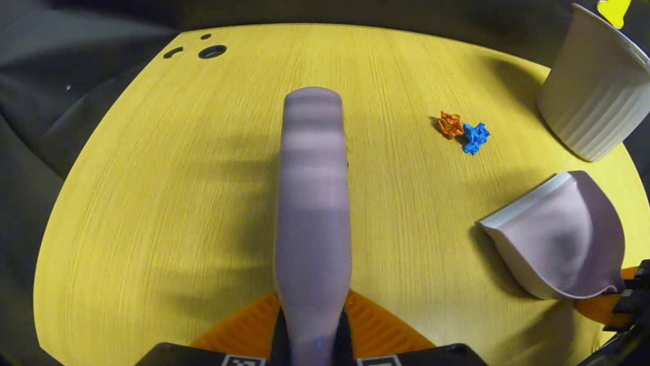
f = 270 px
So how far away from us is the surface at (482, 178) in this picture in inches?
10.7 inches
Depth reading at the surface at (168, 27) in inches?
16.7 inches
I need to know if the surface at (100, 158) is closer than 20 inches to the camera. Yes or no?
yes
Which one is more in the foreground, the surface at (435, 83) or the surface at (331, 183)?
the surface at (331, 183)
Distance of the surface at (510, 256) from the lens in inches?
7.7 inches
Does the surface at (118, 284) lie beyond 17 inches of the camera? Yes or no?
no
